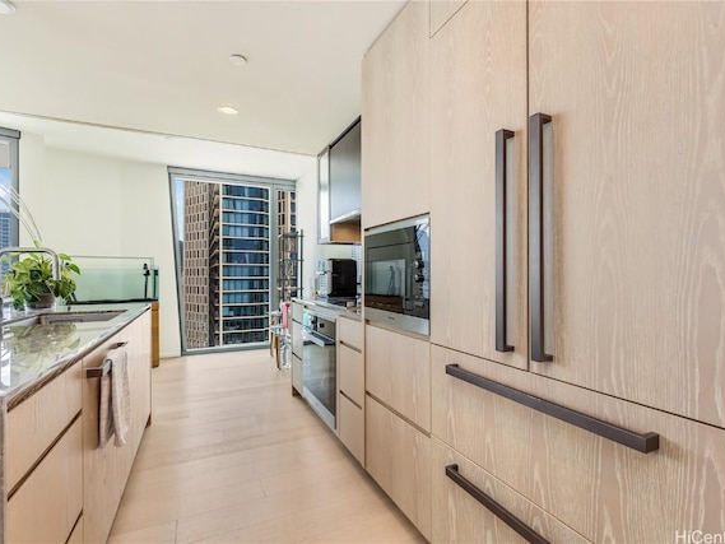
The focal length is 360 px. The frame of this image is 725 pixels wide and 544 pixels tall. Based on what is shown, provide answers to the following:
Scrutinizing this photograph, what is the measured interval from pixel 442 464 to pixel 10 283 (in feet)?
8.80

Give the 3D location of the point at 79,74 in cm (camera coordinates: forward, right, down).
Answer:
(234, -180, -126)

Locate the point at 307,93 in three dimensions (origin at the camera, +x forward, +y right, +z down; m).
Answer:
(2.53, -0.38, -1.26)

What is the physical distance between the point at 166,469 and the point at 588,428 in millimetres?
2374

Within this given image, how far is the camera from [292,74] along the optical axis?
2291 mm

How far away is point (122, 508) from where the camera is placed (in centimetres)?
186

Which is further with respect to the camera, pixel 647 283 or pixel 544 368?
pixel 544 368

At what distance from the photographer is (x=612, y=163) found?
0.82m

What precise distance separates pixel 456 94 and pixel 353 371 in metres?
1.58

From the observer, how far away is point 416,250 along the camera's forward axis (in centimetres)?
159

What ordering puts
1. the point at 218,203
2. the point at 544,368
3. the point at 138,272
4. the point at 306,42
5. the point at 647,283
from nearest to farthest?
the point at 647,283
the point at 544,368
the point at 306,42
the point at 138,272
the point at 218,203

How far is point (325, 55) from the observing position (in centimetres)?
208

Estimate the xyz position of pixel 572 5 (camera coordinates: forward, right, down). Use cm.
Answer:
(91, 54, -69)

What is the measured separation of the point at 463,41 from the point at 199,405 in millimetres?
3373

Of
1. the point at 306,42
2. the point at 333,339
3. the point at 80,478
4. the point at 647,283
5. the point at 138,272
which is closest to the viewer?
the point at 647,283

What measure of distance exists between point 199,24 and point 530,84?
1.71 m

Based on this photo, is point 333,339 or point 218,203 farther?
point 218,203

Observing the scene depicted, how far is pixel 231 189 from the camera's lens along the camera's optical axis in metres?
5.51

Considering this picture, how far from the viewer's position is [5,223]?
363 centimetres

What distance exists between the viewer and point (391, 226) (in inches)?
71.2

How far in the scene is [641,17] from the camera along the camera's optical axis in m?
0.77

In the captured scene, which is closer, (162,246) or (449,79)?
(449,79)

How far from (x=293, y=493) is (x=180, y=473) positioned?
750 mm
